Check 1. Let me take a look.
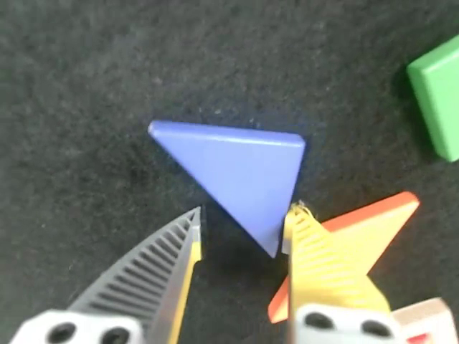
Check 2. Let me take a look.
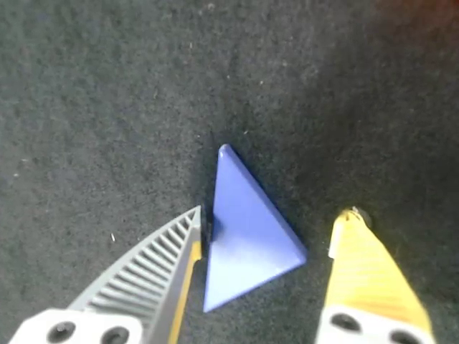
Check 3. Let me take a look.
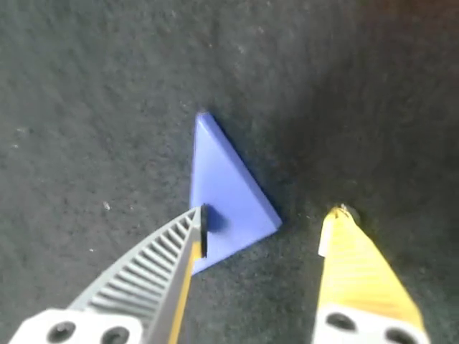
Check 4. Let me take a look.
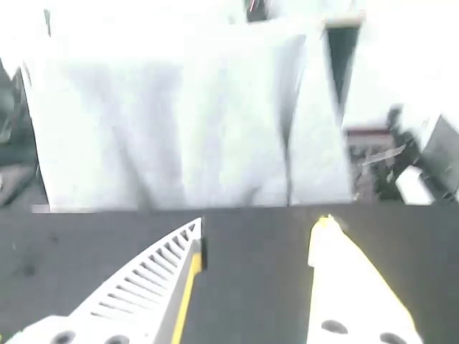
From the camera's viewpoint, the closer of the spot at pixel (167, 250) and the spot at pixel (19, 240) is the spot at pixel (167, 250).
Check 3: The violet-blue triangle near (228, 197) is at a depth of 119 millimeters.
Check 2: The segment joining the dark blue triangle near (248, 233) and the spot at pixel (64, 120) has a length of 78 millimeters.
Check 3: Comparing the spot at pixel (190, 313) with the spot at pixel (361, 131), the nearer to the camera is the spot at pixel (361, 131).
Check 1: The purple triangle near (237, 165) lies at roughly 102 millimeters from the camera.
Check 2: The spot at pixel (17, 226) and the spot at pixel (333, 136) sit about 132 millimeters from each other.
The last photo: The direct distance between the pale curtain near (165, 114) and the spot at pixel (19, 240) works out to 273 millimeters.
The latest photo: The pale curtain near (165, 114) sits 477 millimeters from the camera.
